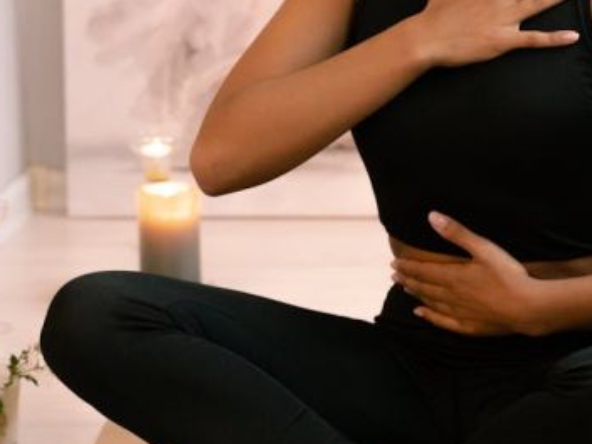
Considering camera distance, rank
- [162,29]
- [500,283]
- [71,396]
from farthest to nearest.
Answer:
[162,29]
[71,396]
[500,283]

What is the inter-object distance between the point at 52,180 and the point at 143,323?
1899 millimetres

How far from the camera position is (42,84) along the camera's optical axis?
3831 mm

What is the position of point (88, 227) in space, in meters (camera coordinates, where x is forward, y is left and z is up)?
(3.68, 0.39, -0.01)

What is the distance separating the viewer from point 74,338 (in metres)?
2.00

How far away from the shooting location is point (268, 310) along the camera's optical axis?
207 cm

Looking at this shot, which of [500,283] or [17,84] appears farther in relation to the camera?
[17,84]

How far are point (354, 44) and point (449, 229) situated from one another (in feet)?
0.84

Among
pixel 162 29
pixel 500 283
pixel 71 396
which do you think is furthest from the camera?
pixel 162 29

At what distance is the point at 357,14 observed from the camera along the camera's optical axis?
2.01 meters

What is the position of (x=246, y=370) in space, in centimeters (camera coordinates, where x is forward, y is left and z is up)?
(197, 5, -15)

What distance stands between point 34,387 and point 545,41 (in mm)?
1145

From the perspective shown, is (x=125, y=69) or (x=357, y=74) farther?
(x=125, y=69)

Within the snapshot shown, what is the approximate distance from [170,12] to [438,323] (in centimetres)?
179

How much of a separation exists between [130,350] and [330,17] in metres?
0.40

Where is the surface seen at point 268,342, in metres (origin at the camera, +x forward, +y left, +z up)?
(2.04, 0.03, -0.12)

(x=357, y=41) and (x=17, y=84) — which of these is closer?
(x=357, y=41)

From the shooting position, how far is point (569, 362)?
179 cm

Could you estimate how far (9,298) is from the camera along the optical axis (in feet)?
10.4

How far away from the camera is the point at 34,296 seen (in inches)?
126

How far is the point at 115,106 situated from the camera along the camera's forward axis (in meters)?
3.67

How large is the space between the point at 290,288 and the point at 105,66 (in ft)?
2.26

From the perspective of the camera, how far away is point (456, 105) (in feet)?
6.14
